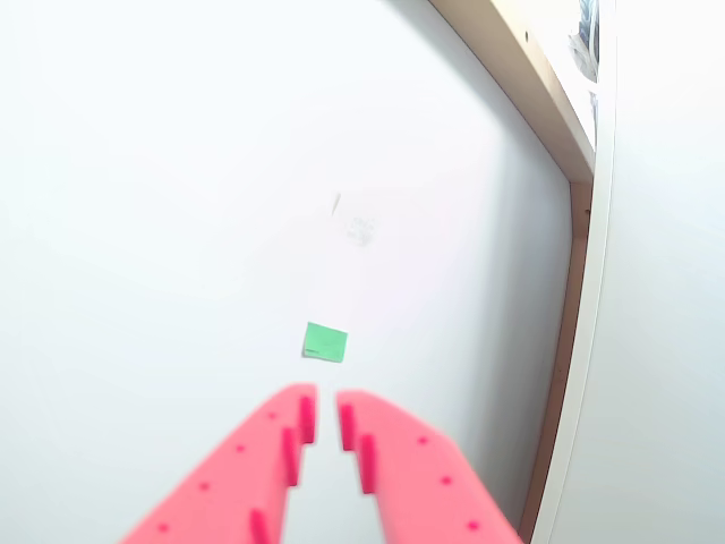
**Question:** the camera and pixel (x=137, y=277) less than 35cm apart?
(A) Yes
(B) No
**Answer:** A

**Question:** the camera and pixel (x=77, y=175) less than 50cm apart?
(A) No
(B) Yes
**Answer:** B

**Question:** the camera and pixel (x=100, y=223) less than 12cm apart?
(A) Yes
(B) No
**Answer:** B

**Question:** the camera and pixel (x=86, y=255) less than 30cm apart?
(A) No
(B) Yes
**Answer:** B

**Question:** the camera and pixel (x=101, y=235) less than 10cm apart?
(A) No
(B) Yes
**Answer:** A

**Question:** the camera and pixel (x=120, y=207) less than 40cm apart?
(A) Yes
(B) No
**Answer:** A

